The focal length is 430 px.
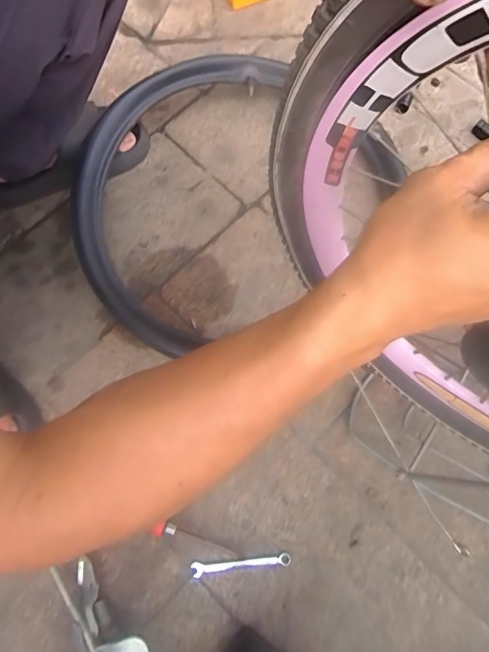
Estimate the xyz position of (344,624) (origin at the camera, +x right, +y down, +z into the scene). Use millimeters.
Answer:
(112, 335, 485)

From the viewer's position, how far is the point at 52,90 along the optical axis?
42.0 centimetres

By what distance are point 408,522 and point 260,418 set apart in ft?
1.299

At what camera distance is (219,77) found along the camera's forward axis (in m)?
0.640

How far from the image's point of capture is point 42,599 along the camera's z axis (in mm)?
499

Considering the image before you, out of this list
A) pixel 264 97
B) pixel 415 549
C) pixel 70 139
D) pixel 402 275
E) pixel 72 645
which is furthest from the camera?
pixel 264 97

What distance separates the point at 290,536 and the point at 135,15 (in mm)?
834

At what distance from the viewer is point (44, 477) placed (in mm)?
210

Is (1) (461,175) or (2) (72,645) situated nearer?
(1) (461,175)

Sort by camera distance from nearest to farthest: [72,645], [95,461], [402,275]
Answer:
[402,275]
[95,461]
[72,645]

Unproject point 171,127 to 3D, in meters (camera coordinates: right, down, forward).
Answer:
(-0.113, -0.309, 0.670)

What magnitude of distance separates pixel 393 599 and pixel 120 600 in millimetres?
309

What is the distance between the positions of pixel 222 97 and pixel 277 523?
2.050ft

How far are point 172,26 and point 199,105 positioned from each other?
0.538 ft

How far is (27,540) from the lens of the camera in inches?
8.16

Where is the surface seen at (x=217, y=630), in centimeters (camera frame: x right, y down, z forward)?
(-3.0, 33.6, 47.5)

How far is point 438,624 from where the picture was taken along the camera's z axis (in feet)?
1.594

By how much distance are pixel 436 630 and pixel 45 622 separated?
17.18 inches

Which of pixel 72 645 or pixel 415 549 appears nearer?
pixel 72 645

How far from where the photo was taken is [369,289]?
0.638ft

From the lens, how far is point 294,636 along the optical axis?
1.565ft

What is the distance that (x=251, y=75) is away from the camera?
25.63 inches
